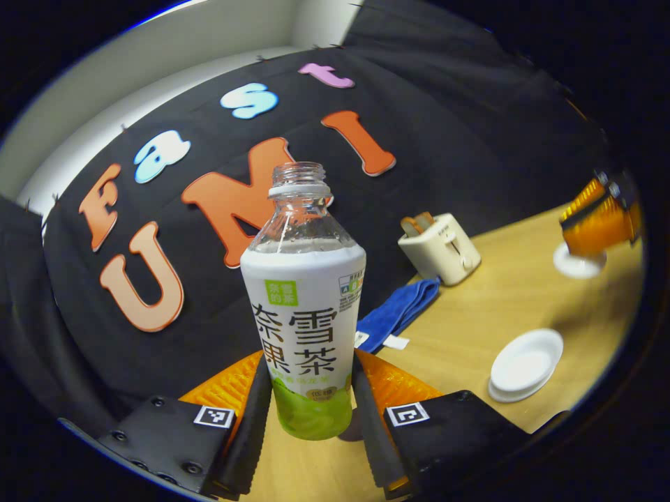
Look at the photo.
**How far apart are the surface at x=277, y=343 and the surface at x=340, y=265 in real space, point to point?**
0.050 metres

**Estimate the distance from the camera to the surface at x=277, y=343.**
0.091 metres

**Depth of the surface at x=340, y=265 from the viewer?**
0.084 metres

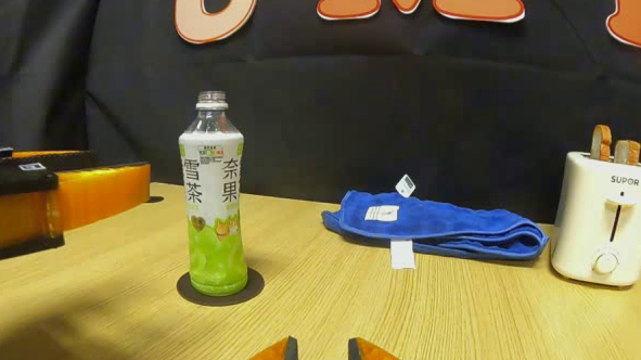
**How far apart are the surface at x=305, y=84 and the surface at x=154, y=181 in real space, point to point?**
0.500 metres

**Estimate the distance from the camera to the surface at x=76, y=62.**
0.793 metres

**Depth of the surface at x=175, y=287 from the viewer?**
0.327 metres

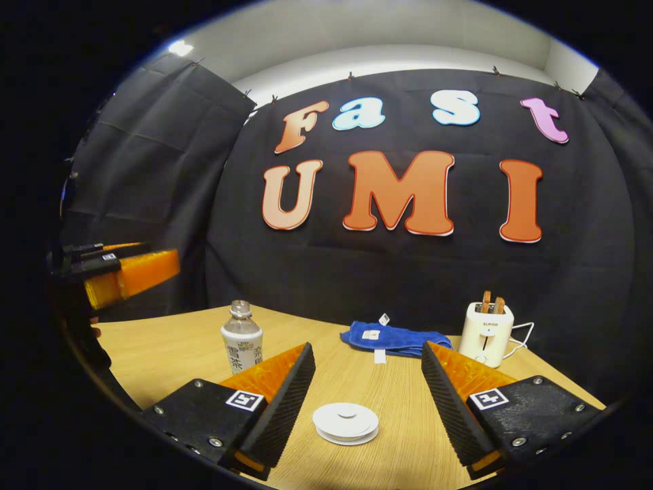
**How far apart are the surface at x=215, y=122 and the surface at x=296, y=212 in real space, point to point?**
0.911 metres

**Estimate the distance from the camera to the surface at x=215, y=122.**
0.977 metres

**Depth of the surface at x=370, y=298 from the viewer?**
0.693 metres

